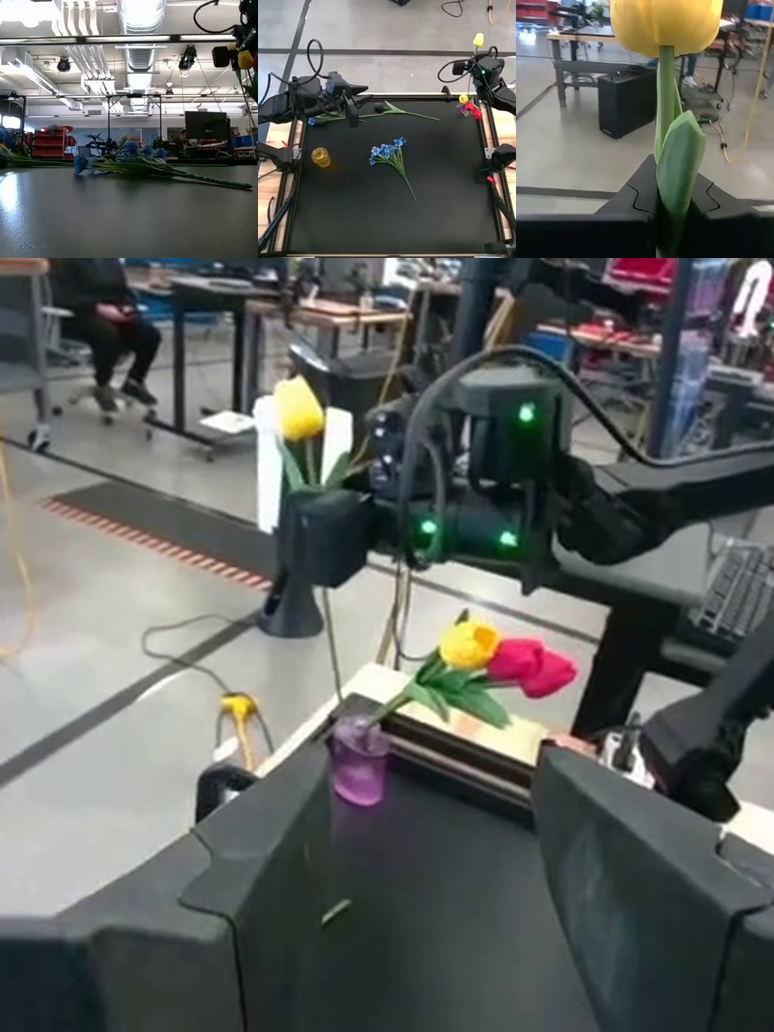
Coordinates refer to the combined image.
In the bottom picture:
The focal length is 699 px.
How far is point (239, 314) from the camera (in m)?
4.361
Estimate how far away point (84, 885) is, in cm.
157.9
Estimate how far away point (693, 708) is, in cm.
64.3
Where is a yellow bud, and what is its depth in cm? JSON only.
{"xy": [465, 646], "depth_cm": 49.1}
